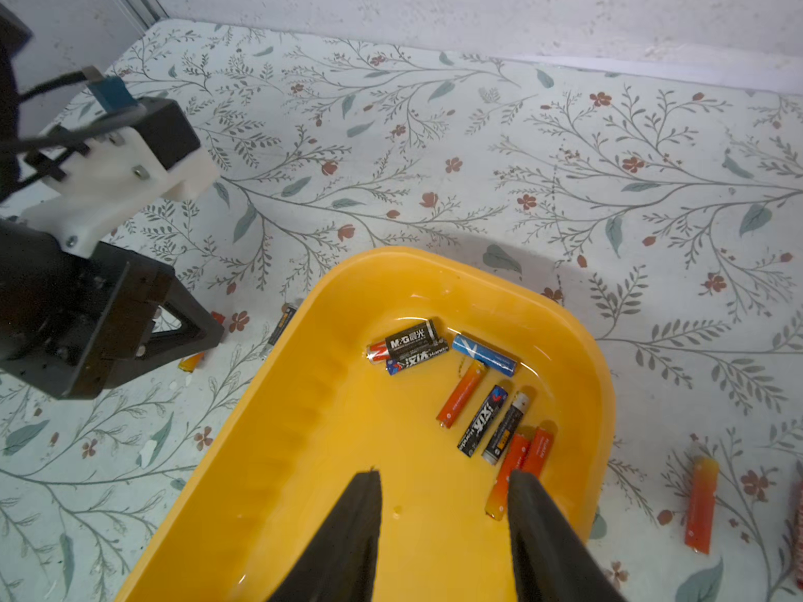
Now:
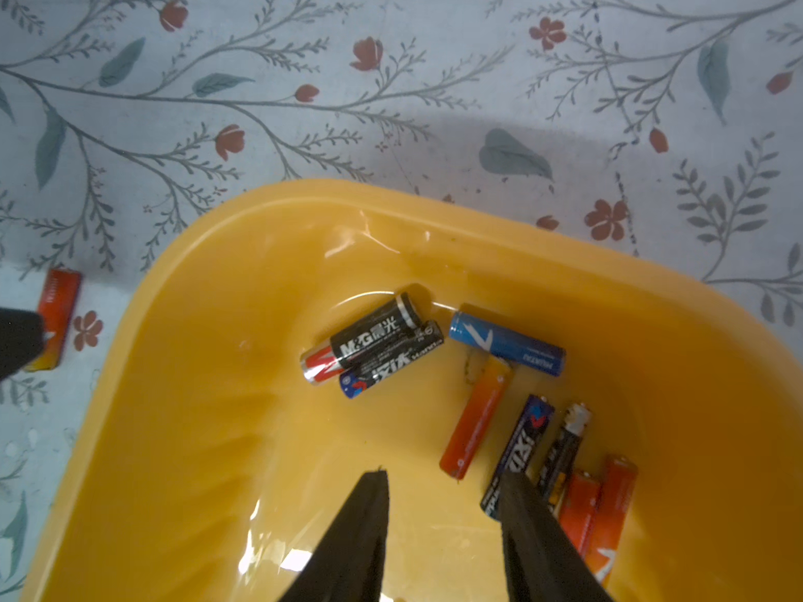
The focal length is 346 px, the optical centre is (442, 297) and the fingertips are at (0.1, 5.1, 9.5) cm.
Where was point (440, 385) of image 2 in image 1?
[443, 373]
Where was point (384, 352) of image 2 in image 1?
[414, 349]
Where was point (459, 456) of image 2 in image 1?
[448, 413]
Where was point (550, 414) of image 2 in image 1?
[504, 395]
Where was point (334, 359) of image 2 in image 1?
[385, 349]
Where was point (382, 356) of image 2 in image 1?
[412, 351]
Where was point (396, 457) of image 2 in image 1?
[411, 411]
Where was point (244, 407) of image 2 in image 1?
[332, 366]
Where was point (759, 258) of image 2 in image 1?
[636, 329]
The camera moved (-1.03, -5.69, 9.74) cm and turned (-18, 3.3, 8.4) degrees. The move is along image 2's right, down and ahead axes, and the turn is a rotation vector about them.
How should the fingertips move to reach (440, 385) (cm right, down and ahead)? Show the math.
Same point in image 1: (443, 373)
Lens distortion: small
Without the rotation = (443, 373) rotated by (18, -3.3, -8.4) degrees = (426, 264)
Parallax in y = 264 - 385 = -121 px
Pixels from centre = 264 - 297 = -33 px
Depth = (focal length * move down - pixels from centre * move ahead) / parallax = (346 * (-5.69) - (-33) * 9.74) / (-121) = (-1968.74 - (-321.42)) / (-121) = -1647.32 / (-121) = 13.6 cm
Right of the camera ~ -0.1 cm
Down from the camera ~ 3.2 cm
Offset = (right, down, depth) - fingertips = (-0.1, 3.2, 13.6) - (0.1, 5.1, 9.5) = (-0.2, -1.9, 4.1) cm
Would closing now pinch that exact spot? no
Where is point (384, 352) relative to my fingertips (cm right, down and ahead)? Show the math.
Same point in image 1: (414, 349)
Lens distortion: small
Without the rotation = (414, 349) rotated by (18, -3.3, -8.4) degrees = (394, 245)
Parallax in y = 245 - 352 = -107 px
Pixels from centre = 245 - 297 = -52 px
Depth = (focal length * move down - pixels from centre * move ahead) / parallax = (346 * (-5.69) - (-52) * 9.74) / (-107) = (-1968.74 - (-506.48)) / (-107) = -1462.26 / (-107) = 13.7 cm
Right of the camera ~ -2.3 cm
Down from the camera ~ 2.0 cm
Offset = (right, down, depth) - fingertips = (-2.3, 2.0, 13.7) - (0.1, 5.1, 9.5) = (-2.4, -3.1, 4.2) cm
Would closing now pinch that exact spot? no
